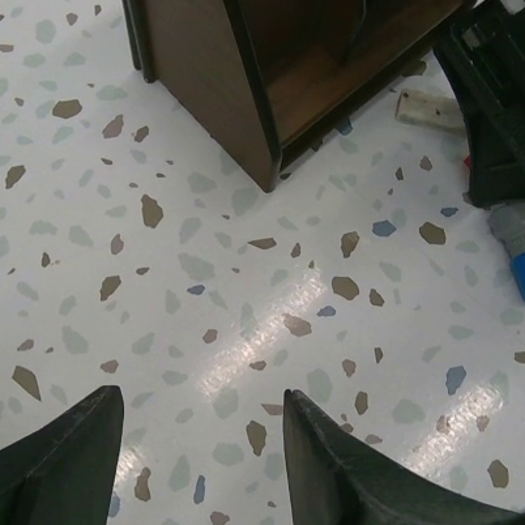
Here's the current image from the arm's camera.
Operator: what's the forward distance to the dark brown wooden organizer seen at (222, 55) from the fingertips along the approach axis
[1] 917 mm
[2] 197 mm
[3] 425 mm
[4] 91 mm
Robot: [2]
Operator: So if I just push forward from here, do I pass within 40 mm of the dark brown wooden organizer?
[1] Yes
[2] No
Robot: [1]
